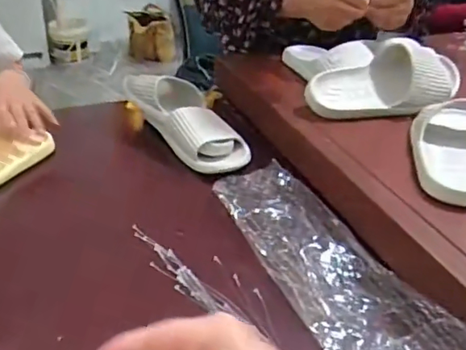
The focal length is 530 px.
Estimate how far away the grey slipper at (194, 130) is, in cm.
91.1
